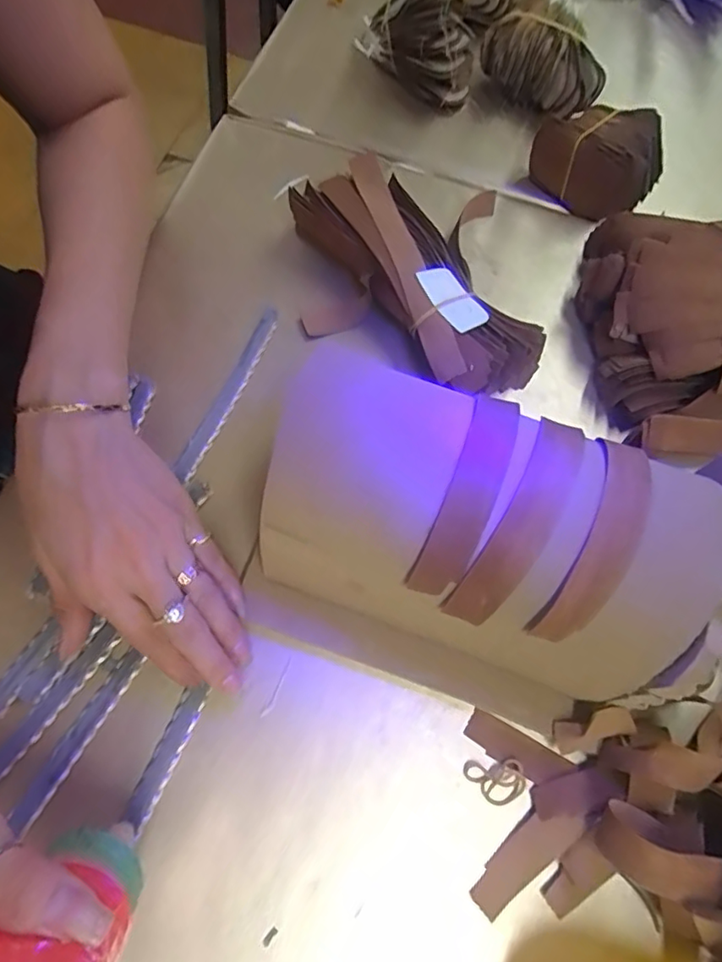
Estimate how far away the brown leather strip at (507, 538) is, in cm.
23.4
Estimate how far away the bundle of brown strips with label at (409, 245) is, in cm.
36.1
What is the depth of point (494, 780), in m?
0.28
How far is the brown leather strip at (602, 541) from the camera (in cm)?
23.1
